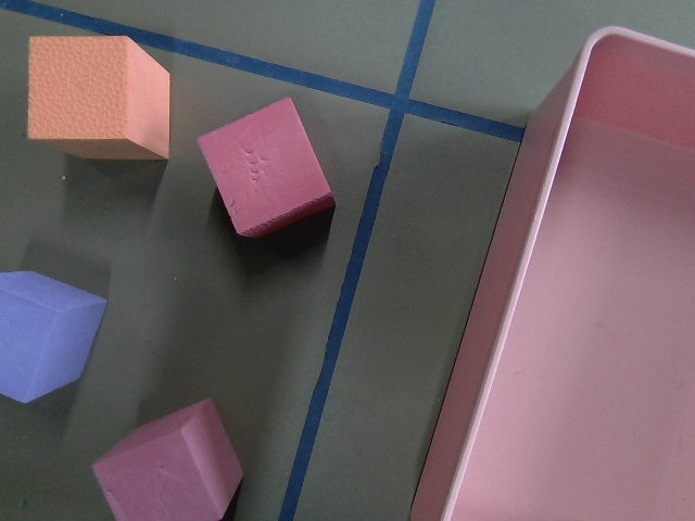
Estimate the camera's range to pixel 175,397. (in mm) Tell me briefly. Around 354mm.
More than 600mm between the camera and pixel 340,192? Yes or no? No
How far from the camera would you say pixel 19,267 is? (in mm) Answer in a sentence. Pixel 19,267 sits about 355mm away.
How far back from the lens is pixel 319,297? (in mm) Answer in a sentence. Pixel 319,297 sits about 349mm away.
